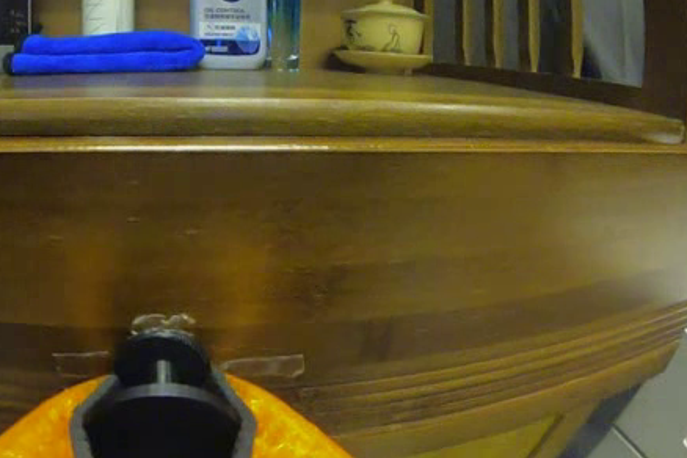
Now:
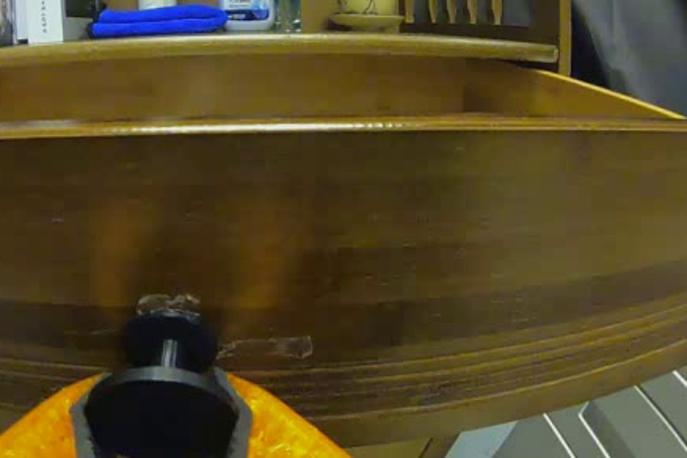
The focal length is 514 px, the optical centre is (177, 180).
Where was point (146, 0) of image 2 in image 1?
[93, 23]
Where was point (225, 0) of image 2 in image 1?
[200, 26]
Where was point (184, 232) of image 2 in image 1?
moved
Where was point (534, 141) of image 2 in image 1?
moved
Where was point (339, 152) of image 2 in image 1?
moved
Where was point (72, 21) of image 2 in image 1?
out of view
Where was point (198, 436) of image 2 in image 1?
on the gripper
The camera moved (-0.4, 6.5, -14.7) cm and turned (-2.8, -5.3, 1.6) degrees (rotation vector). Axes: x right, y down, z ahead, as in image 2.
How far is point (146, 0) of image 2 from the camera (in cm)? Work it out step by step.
Match in image 1: (93, 23)
Lens distortion: too large to triangulate
Depth: about 55.2 cm
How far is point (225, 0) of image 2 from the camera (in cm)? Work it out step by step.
Match in image 1: (200, 26)
Lens distortion: too large to triangulate
Depth: about 52.4 cm
